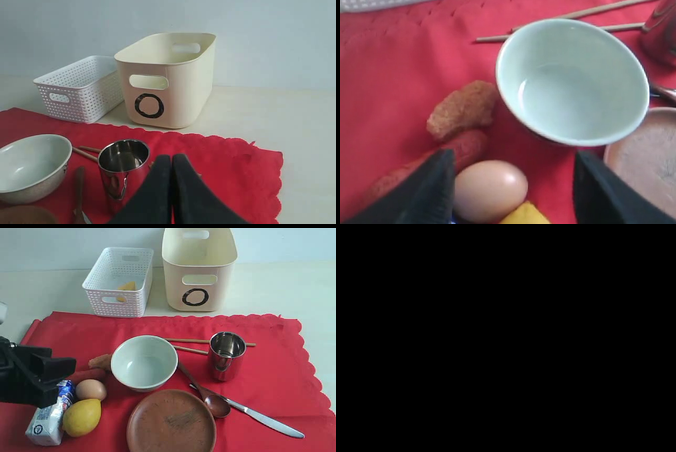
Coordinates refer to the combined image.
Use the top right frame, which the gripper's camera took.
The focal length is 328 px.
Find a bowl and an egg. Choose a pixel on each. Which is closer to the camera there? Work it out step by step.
Bowl: pixel (572, 80), depth ≈ 32.3 cm
Egg: pixel (489, 188), depth ≈ 22.7 cm
Depths: 22.7 < 32.3
Closer: egg
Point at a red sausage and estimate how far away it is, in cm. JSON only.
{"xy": [470, 145], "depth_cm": 25.4}
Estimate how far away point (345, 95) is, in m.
0.29
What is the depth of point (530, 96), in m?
0.31
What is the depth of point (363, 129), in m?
0.28
